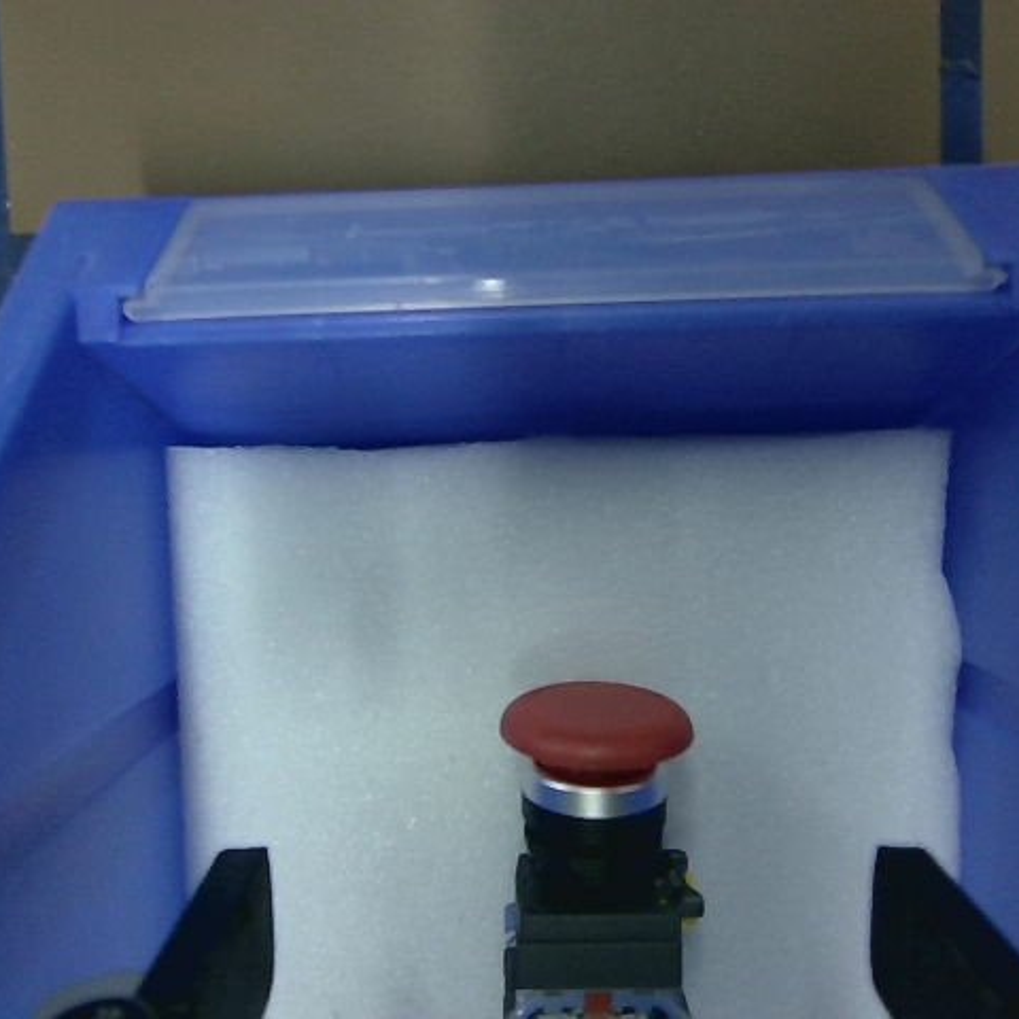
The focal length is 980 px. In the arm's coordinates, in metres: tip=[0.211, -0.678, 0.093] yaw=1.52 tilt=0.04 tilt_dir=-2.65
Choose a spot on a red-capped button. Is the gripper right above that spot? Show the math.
Red-capped button: at (591, 731)
Where the gripper would land: (571, 791)
Error right in the picture ~ 0.004 m
Error up in the picture ~ 0.012 m
Picture right, in the arm's axes = (cos(yaw), sin(yaw)) = (cos(1.52), sin(1.52)) = (0.051, 0.999)
Picture up, in the arm's axes = (-sin(yaw), cos(yaw)) = (-0.999, 0.051)
Move = error right * picture right + error up * picture up = 0.004 * (0.051, 0.999) + 0.012 * (-0.999, 0.051) = (-0.012, 0.005) m
Target = tip + move = (0.211, -0.678) + (-0.012, 0.005) = (0.199, -0.673) m
Distance to move = sqrt((-0.012)**2 + 0.005**2) = 0.013 m
Lined up (within 0.02 m)? 0.013 < 0.02, so yes
